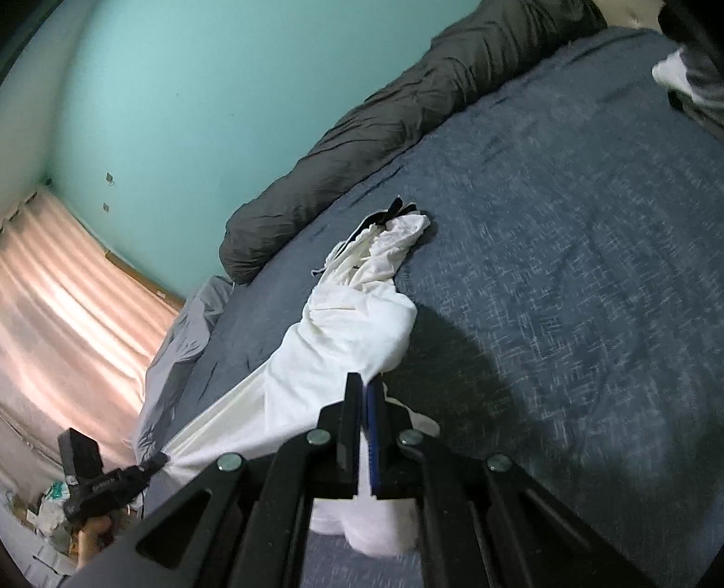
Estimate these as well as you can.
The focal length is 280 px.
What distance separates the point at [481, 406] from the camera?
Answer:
Roughly 21.6 cm.
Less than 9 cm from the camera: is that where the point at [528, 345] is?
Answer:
nope
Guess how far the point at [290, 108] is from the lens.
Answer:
It's roughly 94.9 cm from the lens.
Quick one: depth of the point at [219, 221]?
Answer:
Maybe 135.6 cm.
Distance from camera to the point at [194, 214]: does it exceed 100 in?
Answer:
nope
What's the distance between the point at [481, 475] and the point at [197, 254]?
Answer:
Somewhere around 180.6 cm.
